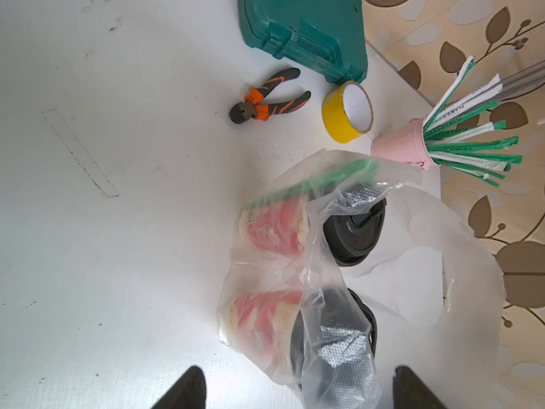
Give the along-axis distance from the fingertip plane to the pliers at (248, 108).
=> 33.8 cm
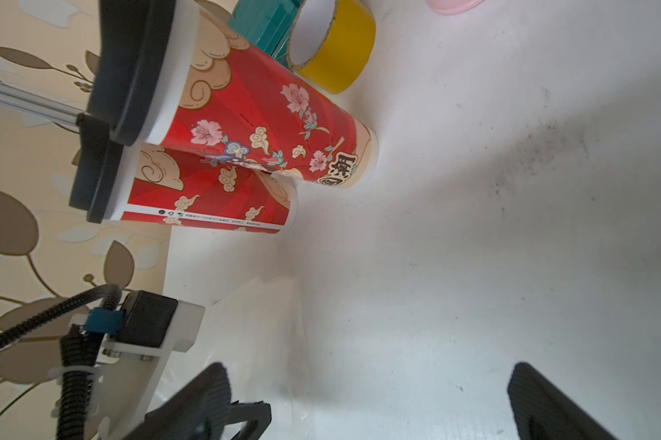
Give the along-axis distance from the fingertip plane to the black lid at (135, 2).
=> 9.6 cm
